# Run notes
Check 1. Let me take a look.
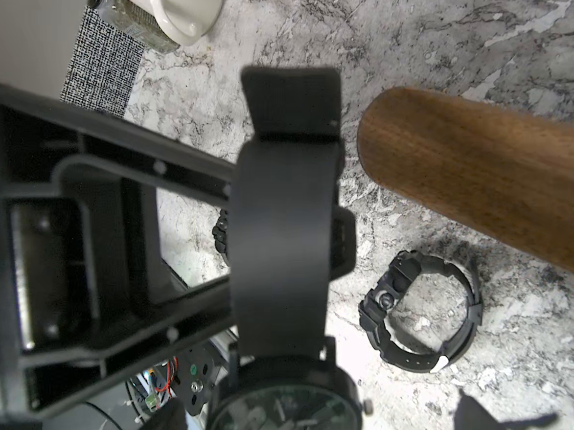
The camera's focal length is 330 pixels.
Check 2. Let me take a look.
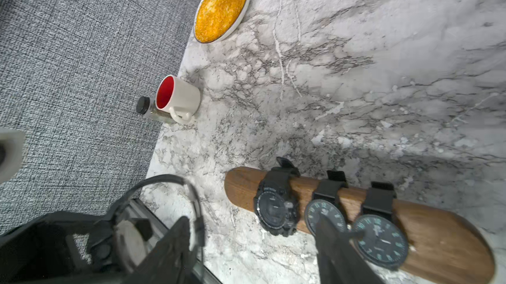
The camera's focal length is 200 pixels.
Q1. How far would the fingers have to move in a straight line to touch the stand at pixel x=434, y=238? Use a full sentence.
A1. The gap between the jaw tips and the stand at pixel x=434, y=238 is about 152 mm.

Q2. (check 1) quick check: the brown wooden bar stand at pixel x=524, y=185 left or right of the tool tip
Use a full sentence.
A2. For alignment with the brown wooden bar stand at pixel x=524, y=185, the direction of travel is right.

